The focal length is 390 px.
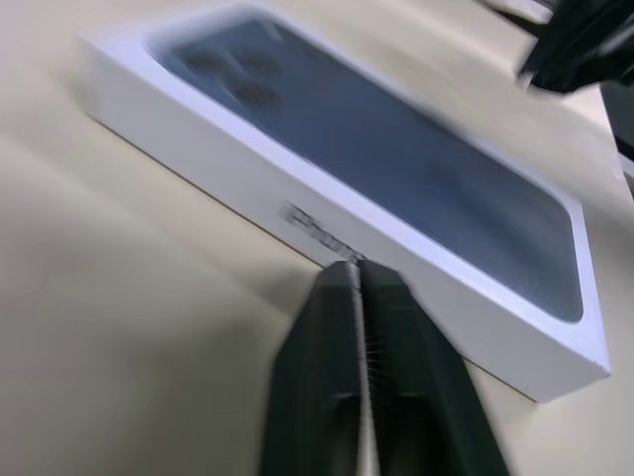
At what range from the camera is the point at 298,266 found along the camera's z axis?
0.117 m

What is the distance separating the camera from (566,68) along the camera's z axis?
0.429ft

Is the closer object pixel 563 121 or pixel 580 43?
pixel 580 43

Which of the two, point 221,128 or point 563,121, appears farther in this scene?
point 563,121

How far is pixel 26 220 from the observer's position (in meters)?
0.096

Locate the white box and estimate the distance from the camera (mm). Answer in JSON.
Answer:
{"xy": [327, 213], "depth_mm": 108}

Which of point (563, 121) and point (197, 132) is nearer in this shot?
point (197, 132)

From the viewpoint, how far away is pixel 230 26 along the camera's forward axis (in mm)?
147

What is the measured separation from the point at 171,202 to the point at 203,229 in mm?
13

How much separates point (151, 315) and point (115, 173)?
0.046m

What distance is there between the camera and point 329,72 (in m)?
0.159

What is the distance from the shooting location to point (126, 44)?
116 millimetres

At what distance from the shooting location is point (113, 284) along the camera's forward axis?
0.096 metres

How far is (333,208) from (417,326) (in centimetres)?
4.7

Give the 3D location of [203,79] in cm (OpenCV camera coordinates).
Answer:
(-3.5, -4.9, 11.9)

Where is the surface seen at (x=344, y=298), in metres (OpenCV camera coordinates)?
(0.005, 0.011, 0.076)

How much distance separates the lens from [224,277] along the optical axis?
107mm

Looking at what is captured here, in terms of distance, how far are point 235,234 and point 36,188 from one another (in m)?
0.053
